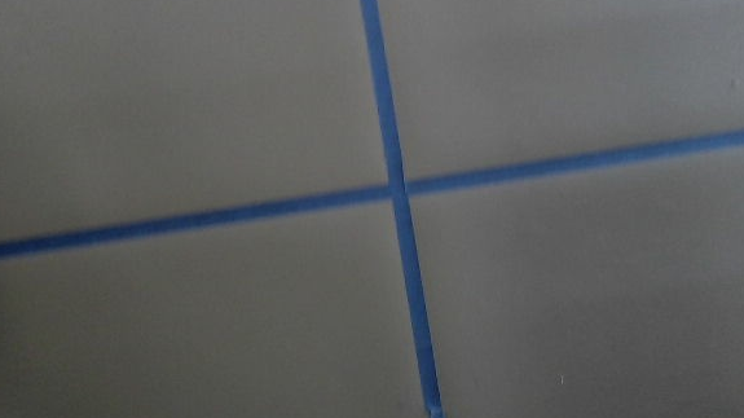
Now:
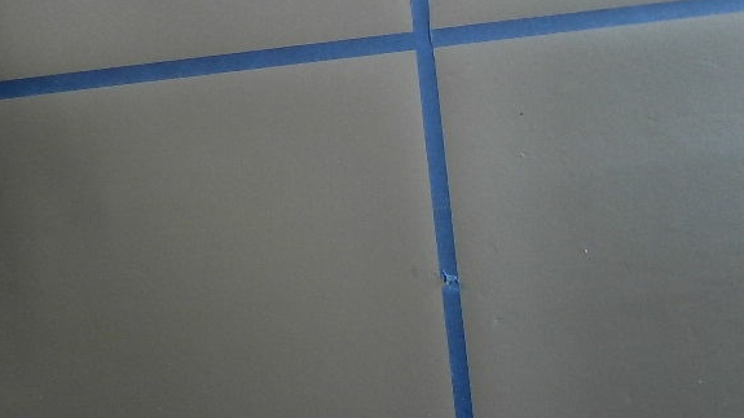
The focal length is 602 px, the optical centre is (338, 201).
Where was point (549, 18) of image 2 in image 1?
[514, 166]
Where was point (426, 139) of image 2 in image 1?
[405, 282]
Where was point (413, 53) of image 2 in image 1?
[389, 203]
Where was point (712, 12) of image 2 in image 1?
[666, 153]
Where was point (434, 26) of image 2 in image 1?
[407, 177]
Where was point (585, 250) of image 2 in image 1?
[560, 380]
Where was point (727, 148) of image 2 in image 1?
[688, 278]
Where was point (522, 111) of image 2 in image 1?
[494, 253]
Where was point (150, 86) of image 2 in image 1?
[144, 243]
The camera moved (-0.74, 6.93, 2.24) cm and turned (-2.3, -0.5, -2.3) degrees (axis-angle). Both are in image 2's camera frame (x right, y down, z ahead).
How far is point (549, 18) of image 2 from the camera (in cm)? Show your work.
Same point in image 1: (514, 166)
Lens distortion: small
With the camera's turn undone = (514, 166) rotated by (2.3, 0.5, 2.3) degrees = (522, 149)
Parallax in y = 149 − 18 = 131 px
Pixels from centre = 149 − 201 = -52 px
Depth = (focal length × move down − pixels from centre × move ahead) / parallax = (602 × 6.93 − (-52) × 2.24) / 131 = (4171.86 − (-116.48)) / 131 = 4288.34 / 131 = 32.7 cm
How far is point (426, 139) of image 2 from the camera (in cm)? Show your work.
Same point in image 1: (405, 282)
Lens distortion: small
With the camera's turn undone = (405, 282) rotated by (2.3, 0.5, 2.3) degrees = (407, 260)
Parallax in y = 260 − 139 = 121 px
Pixels from centre = 260 − 201 = 59 px
Depth = (focal length × move down − pixels from centre × move ahead) / parallax = (602 × 6.93 − 59 × 2.24) / 121 = (4171.86 − 132.16) / 121 = 4039.7 / 121 = 33.4 cm
